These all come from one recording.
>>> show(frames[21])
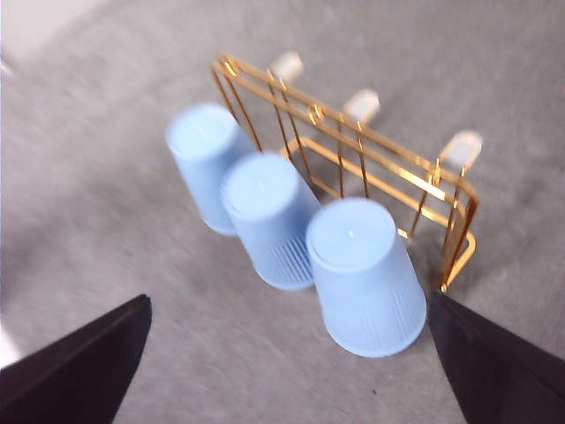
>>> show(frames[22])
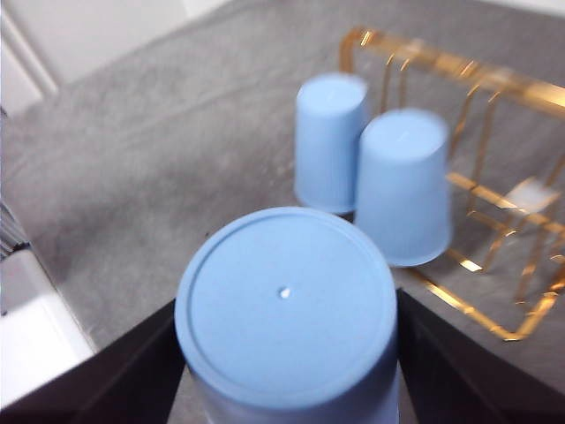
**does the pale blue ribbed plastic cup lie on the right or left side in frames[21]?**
Right

